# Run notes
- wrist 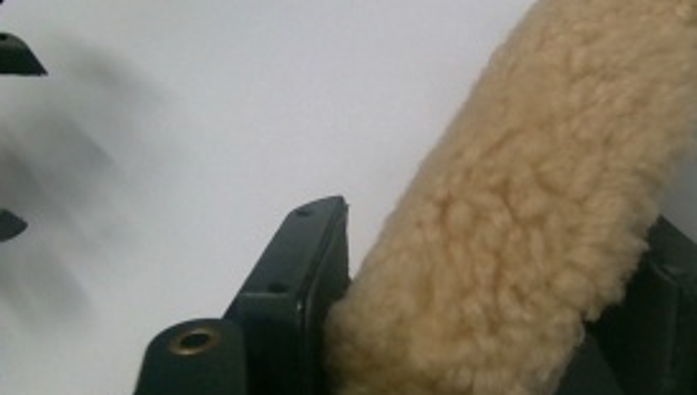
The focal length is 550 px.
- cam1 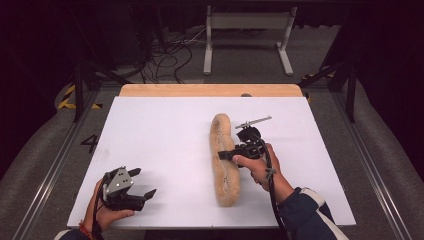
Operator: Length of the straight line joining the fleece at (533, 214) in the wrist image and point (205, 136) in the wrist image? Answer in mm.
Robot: 232 mm
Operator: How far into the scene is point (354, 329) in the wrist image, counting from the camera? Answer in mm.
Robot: 81 mm
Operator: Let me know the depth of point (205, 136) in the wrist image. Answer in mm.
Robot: 286 mm
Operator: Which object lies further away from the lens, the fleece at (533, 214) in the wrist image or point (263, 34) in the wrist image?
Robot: Point (263, 34) in the wrist image
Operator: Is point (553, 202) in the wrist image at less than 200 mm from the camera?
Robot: Yep
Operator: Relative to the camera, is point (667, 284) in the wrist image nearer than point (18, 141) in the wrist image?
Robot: Yep
